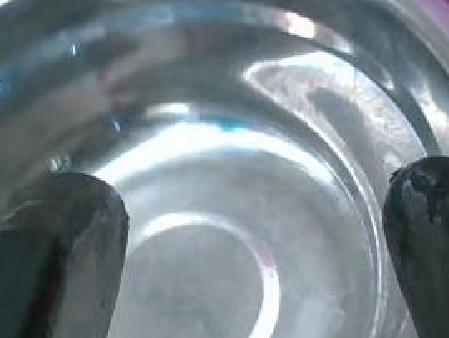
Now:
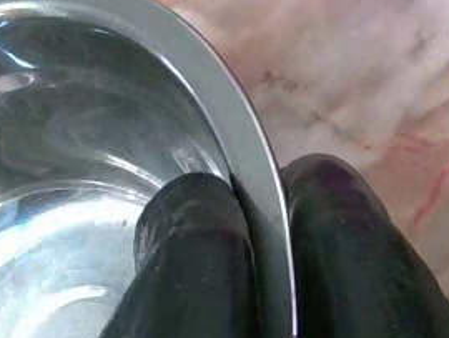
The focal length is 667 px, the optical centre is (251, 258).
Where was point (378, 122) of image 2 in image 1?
out of view
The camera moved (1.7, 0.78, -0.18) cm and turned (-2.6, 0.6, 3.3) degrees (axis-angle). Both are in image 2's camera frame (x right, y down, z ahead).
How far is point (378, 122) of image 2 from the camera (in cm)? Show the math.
Same point in image 1: out of view, so can't triangulate
Depth: about 15.2 cm
